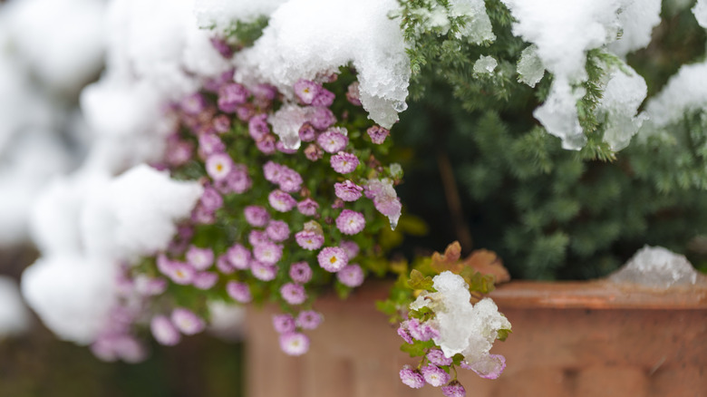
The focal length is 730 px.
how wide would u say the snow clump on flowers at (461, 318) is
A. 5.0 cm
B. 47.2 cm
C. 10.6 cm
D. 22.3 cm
A. 5.0 cm
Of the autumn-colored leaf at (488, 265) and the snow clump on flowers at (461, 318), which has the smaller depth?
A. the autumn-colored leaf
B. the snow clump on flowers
B. the snow clump on flowers
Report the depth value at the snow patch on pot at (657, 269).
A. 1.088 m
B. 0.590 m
B. 0.590 m
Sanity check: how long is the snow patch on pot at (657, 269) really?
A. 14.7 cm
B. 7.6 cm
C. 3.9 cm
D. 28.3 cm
B. 7.6 cm
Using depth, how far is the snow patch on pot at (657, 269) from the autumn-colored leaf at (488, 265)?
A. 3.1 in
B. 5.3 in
B. 5.3 in
